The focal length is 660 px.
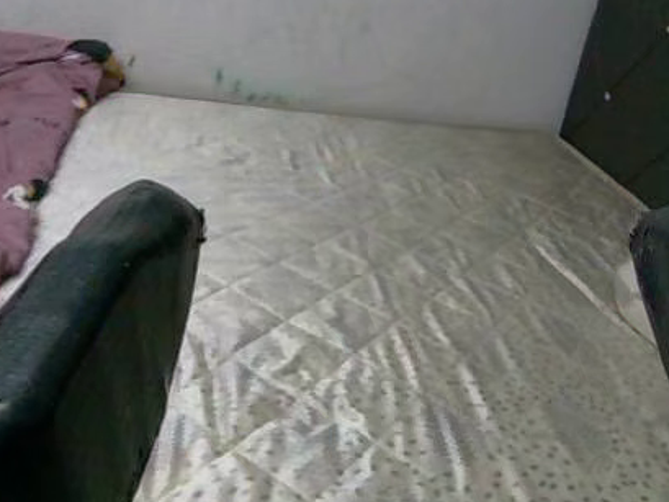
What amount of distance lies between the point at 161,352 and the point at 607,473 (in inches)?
27.15

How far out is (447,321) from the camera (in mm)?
862

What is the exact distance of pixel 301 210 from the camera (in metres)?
1.058

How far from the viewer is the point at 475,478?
647 mm

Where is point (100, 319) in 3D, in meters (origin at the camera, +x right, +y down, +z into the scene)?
(-0.023, 0.007, 0.069)

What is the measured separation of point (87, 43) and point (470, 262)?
865 mm

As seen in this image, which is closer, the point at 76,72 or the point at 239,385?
the point at 239,385

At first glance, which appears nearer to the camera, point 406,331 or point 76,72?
point 406,331

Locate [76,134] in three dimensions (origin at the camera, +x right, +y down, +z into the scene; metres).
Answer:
(-0.445, -0.203, 1.168)

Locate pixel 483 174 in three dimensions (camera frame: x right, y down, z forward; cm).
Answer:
(29.5, -15.3, 130.4)

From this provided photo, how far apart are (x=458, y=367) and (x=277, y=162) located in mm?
564

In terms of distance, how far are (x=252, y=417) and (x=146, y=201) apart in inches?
24.09

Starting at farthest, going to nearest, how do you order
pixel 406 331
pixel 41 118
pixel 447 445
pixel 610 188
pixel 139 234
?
pixel 610 188, pixel 41 118, pixel 406 331, pixel 447 445, pixel 139 234

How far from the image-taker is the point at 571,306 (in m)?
0.942

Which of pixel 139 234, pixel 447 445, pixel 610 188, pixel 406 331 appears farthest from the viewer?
pixel 610 188

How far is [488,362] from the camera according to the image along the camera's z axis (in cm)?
80.1

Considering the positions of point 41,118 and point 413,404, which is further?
point 41,118

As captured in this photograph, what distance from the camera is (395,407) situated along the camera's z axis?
0.713 metres

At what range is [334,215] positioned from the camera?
106.4 cm

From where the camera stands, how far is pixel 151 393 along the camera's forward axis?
0.085 meters

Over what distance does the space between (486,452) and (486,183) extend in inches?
27.08

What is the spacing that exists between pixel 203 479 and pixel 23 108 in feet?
2.707

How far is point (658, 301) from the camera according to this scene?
0.315ft
